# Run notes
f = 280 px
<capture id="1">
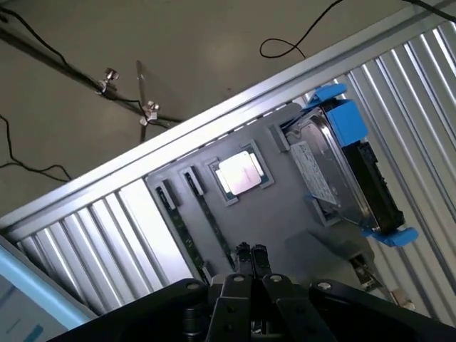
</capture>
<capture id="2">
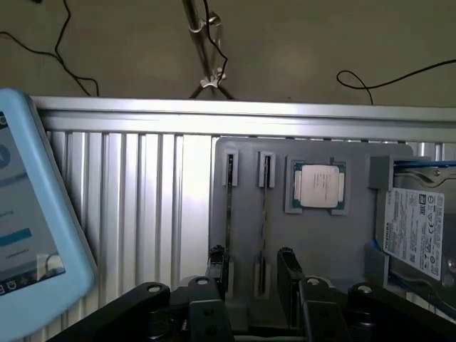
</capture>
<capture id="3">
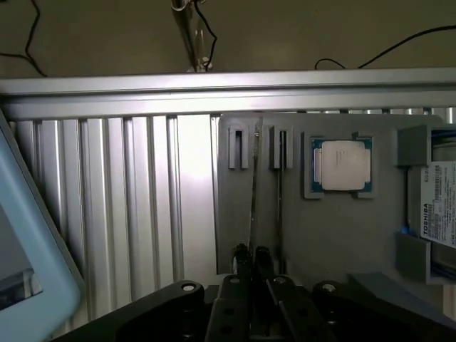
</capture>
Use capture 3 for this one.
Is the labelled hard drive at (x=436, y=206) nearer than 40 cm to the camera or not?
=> Yes
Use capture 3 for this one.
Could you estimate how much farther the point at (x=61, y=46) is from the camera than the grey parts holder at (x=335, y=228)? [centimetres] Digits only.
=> 82.0
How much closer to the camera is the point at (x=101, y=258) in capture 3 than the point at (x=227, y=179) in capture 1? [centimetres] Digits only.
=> 7.3
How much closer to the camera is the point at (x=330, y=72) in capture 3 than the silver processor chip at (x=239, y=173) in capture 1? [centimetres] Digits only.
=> 6.8
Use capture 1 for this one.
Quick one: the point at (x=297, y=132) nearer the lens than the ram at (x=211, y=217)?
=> Yes
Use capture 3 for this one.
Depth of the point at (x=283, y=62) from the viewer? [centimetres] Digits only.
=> 108.9
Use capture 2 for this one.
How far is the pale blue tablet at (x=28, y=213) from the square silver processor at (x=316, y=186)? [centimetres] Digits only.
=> 27.6
